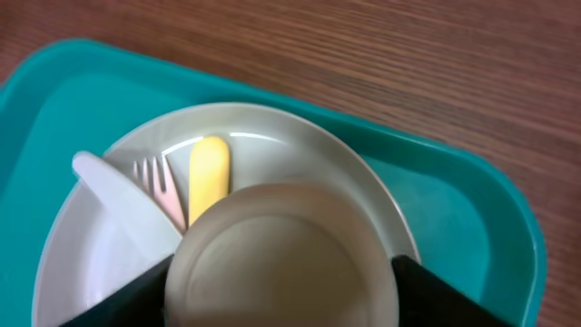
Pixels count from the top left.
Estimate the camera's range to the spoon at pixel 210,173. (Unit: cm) The spoon at pixel 210,173 sits about 14.7 centimeters away.
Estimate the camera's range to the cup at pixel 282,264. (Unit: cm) The cup at pixel 282,264 sits about 6.9 centimeters away.
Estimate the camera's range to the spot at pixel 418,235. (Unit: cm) The spot at pixel 418,235 sits about 14.6 centimeters away.
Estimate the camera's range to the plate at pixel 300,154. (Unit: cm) The plate at pixel 300,154 sits about 15.2 centimeters away.
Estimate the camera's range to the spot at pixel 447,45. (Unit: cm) The spot at pixel 447,45 sits about 16.1 centimeters away.
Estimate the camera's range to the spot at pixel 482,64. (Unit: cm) The spot at pixel 482,64 sits about 15.6 centimeters away.
